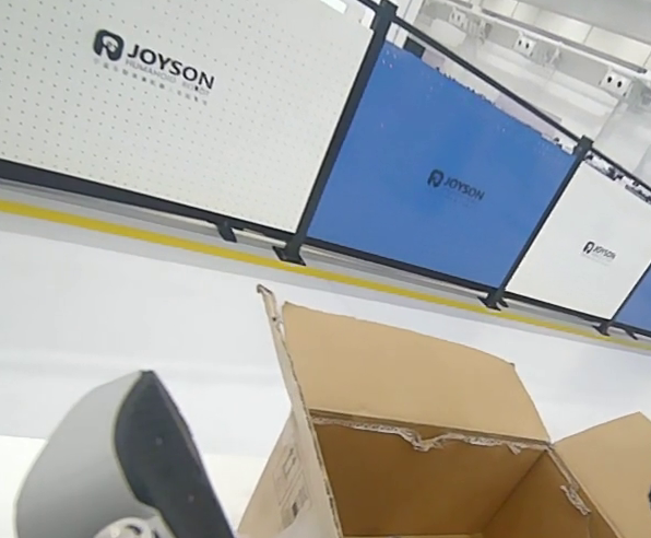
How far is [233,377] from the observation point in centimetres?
170.2

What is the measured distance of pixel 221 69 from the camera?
2229 mm

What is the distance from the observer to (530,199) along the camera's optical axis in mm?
3031

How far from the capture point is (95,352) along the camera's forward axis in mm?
1583

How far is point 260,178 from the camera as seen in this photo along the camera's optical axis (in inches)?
98.00

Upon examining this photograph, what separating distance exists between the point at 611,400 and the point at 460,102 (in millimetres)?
1861

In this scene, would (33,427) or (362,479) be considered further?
(33,427)

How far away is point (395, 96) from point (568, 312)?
7.241 ft

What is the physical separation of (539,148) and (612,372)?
1.58 metres

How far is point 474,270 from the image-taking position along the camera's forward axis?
10.453 feet

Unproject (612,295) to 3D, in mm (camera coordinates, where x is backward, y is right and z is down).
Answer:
(-3749, 2179, 163)

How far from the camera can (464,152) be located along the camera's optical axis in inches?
108.02

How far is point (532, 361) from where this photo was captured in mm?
2828

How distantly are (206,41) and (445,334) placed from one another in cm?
162.1

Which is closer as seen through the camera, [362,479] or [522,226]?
[362,479]

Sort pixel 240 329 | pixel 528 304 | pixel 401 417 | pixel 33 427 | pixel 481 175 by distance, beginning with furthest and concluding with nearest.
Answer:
1. pixel 528 304
2. pixel 481 175
3. pixel 240 329
4. pixel 33 427
5. pixel 401 417

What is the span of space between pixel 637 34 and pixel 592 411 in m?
8.05

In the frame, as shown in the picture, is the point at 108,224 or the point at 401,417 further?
the point at 108,224

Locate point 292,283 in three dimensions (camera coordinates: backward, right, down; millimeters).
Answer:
(-2475, -145, 70)

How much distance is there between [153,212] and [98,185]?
28.0 cm

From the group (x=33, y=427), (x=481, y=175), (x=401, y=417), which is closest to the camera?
(x=401, y=417)

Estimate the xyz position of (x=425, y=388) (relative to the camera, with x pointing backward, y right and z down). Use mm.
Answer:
(-510, 99, 118)

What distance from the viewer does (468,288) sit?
329.5 centimetres
